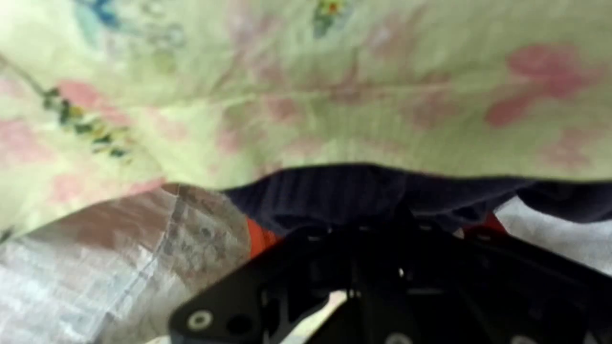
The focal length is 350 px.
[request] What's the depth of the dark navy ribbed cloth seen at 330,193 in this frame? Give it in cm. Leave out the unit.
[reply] 13.3
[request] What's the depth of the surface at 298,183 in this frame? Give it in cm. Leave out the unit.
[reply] 13.4
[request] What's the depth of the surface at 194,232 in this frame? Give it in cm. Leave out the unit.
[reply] 33.0
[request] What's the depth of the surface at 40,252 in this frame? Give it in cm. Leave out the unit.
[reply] 22.2
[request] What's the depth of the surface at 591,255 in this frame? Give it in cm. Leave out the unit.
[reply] 26.0
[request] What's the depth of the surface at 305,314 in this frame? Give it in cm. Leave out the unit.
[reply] 11.9
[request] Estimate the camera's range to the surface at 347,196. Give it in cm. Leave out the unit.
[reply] 13.3
